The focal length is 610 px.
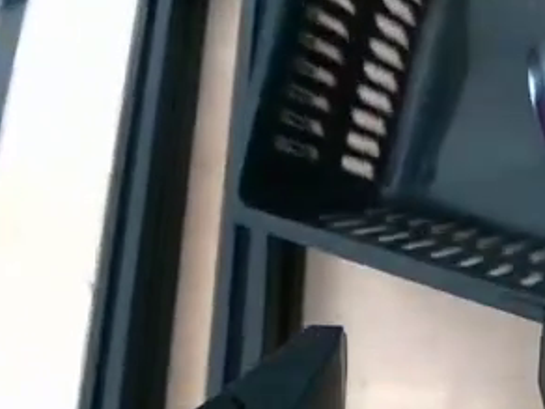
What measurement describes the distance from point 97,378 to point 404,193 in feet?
0.407

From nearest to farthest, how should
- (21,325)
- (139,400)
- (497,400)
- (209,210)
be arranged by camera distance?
(497,400), (139,400), (209,210), (21,325)

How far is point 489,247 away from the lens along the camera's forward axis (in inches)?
5.95

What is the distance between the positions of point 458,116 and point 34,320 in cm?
20.2

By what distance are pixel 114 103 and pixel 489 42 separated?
0.569 ft

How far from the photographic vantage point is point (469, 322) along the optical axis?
15.9 cm

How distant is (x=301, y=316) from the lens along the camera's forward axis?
19.3 centimetres

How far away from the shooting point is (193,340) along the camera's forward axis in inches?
8.52

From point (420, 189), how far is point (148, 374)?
108 millimetres

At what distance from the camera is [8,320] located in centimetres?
29.5

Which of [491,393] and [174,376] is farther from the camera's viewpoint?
[174,376]

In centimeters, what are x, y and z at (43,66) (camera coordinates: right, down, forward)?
(-11.3, -7.0, 33.6)

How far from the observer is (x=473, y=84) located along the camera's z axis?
179 mm

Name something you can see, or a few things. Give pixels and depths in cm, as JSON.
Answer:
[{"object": "black tray", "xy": [398, 96], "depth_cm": 19.1}]

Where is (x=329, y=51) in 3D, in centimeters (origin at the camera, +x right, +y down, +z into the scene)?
(1.7, -4.4, 17.7)

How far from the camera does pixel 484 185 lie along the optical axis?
16.8 cm

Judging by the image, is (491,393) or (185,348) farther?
(185,348)

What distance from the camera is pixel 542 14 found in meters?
0.170
